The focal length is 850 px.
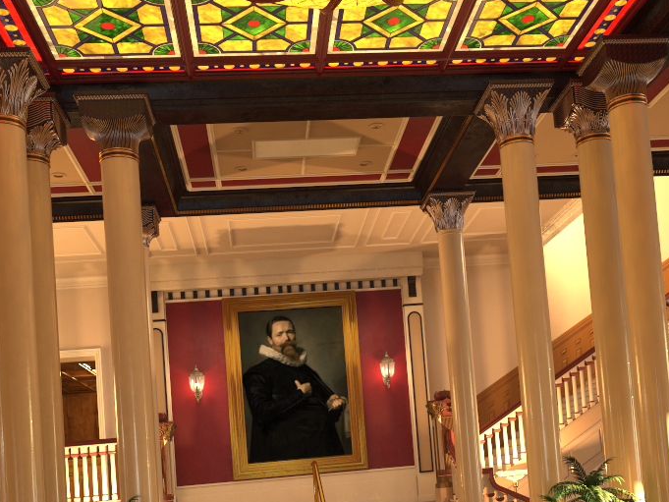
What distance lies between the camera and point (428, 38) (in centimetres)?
861

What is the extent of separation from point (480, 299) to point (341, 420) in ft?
12.3

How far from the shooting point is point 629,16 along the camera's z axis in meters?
8.39

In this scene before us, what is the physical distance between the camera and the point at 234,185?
1207 centimetres

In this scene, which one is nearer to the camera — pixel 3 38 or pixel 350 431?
pixel 3 38

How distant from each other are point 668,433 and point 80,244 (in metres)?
10.3

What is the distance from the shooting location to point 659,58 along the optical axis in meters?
8.17

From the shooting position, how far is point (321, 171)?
38.8 feet

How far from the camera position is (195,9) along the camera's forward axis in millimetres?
7861

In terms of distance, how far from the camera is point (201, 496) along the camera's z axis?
1542 cm

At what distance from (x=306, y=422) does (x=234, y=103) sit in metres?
8.33

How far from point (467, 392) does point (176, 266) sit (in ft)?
22.6

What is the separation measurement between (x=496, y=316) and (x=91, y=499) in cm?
1088

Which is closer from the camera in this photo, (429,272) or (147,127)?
(147,127)

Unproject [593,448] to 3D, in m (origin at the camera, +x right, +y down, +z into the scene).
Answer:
(4.03, 2.99, 12.68)

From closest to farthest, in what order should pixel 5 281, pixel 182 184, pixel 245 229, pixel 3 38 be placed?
pixel 5 281, pixel 3 38, pixel 182 184, pixel 245 229

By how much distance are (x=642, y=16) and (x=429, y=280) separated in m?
9.21

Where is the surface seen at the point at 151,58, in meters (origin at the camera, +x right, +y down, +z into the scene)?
(-1.72, -1.74, 8.60)

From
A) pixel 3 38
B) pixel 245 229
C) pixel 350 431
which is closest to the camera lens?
pixel 3 38

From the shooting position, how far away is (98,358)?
16153 mm

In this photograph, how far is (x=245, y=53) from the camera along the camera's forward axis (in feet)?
28.3

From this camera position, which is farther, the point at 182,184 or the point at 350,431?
the point at 350,431

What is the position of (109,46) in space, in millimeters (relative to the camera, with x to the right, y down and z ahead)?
(-2043, -1783, 8352)
